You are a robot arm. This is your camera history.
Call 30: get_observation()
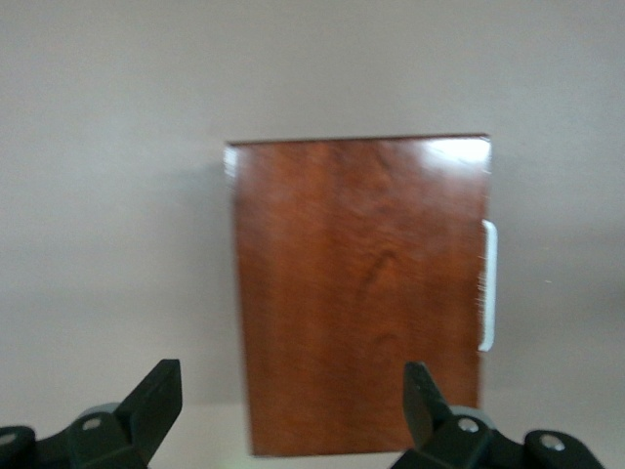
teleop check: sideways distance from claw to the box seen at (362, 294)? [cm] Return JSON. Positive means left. {"left_cm": -5.9}
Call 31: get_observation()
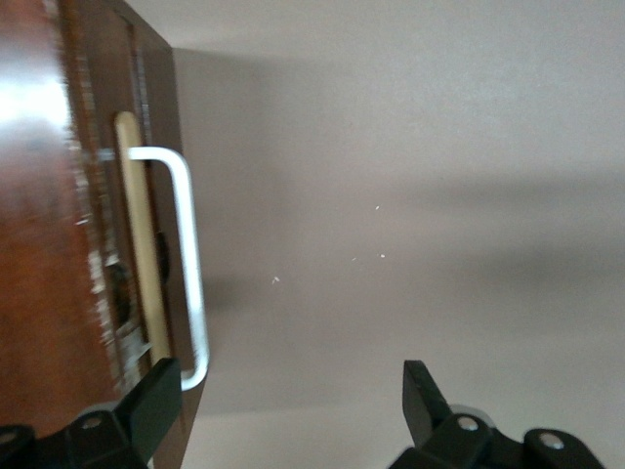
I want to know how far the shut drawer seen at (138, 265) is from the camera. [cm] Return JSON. {"estimate_cm": 23.3}
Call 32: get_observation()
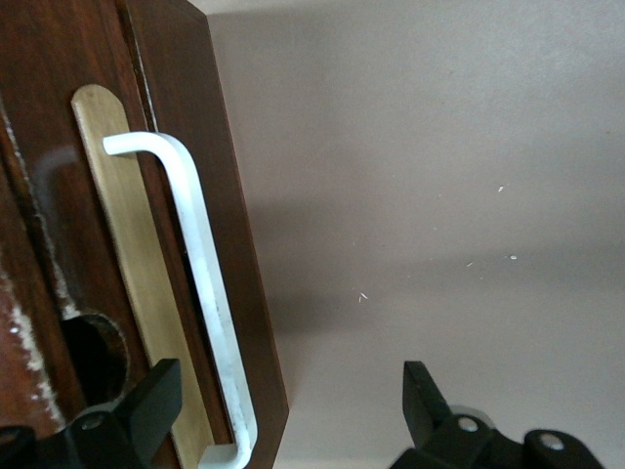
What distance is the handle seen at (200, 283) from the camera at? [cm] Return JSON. {"estimate_cm": 16.2}
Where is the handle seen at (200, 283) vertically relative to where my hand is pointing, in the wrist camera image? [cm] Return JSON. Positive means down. {"down_cm": -4.3}
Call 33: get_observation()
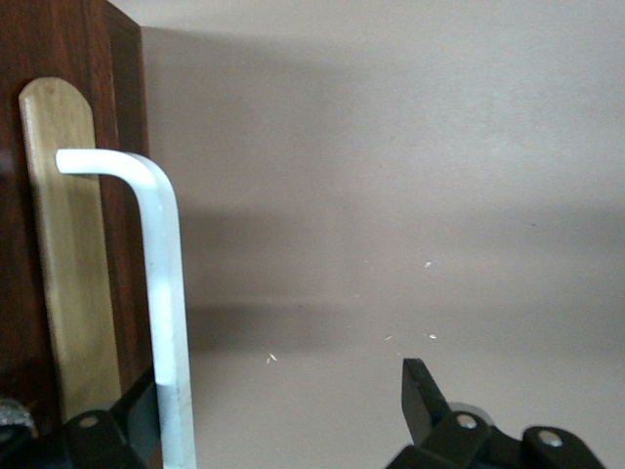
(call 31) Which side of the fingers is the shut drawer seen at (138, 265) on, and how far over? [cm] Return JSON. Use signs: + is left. {"left_cm": 9.9}
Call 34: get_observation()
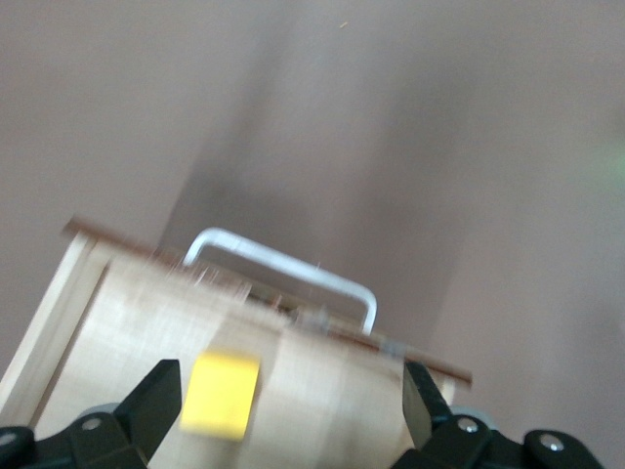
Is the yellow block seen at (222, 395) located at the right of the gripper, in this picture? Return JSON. {"estimate": false}
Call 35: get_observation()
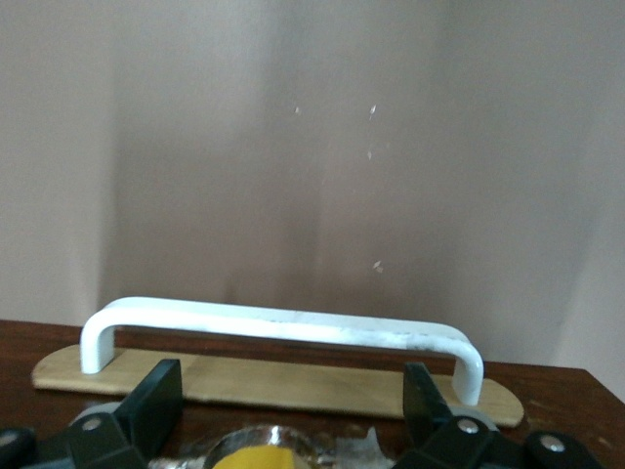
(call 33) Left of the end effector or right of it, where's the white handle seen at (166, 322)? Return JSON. {"estimate": "left"}
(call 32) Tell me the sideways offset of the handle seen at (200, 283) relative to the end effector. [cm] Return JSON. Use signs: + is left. {"left_cm": 3.9}
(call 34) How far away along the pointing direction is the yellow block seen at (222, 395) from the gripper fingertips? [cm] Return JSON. {"estimate_cm": 11.2}
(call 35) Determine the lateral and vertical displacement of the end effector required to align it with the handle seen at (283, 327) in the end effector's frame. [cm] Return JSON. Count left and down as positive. {"left_cm": 0.3, "down_cm": -2.7}
